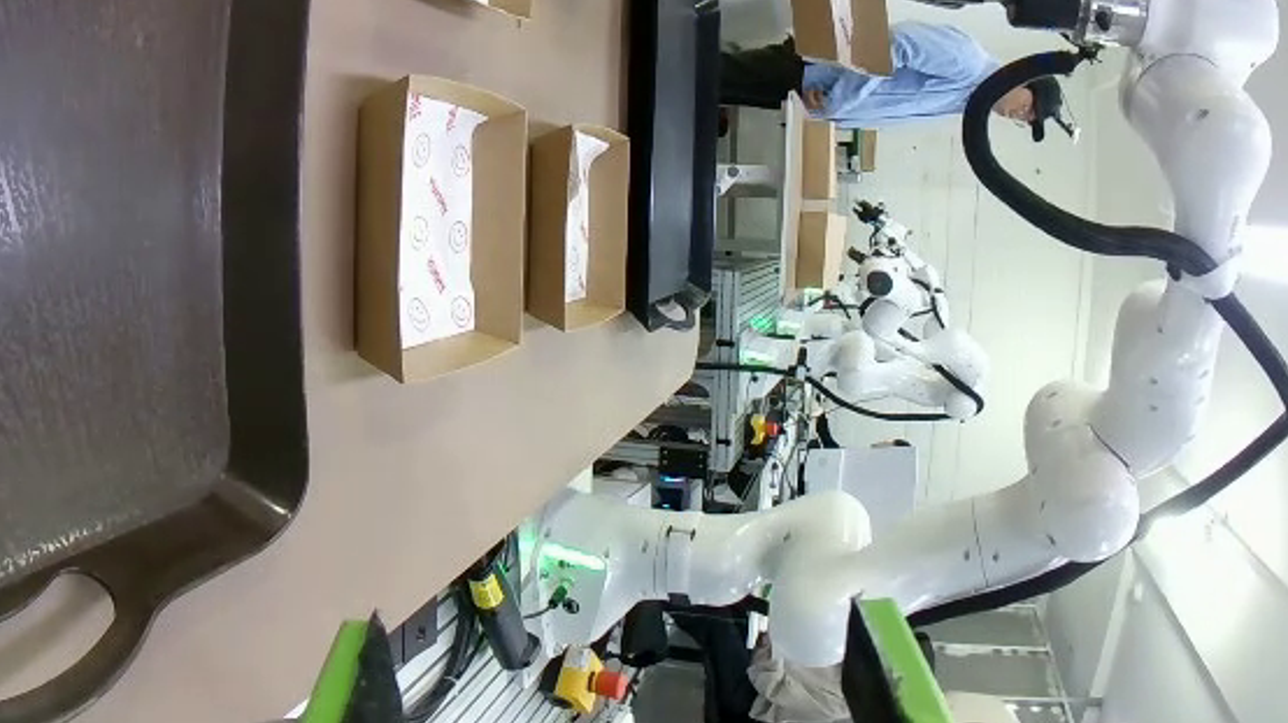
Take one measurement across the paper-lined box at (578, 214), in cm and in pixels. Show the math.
Physical span: about 15.3 cm
Opposite edges: (578, 126), (578, 326)
Span in the image = 326 - 126 = 200 px
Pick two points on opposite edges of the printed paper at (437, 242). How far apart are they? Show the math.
Physical span: about 13.0 cm
Opposite edges: (432, 339), (446, 103)
Span in the image = sqrt((446 - 432)^2 + (339 - 103)^2) = 236 px
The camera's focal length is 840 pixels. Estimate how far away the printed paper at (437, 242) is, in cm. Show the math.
Distance = focal length * physical span / span in the image = 840 * 13.0 / 236 = 46.3 cm
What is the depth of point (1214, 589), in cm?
277.5
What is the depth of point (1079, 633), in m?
4.264
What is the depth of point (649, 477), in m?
2.798
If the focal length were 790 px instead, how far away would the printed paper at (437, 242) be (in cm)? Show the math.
Distance = focal length * physical span / span in the image = 790 * 13.0 / 236 = 43.5 cm
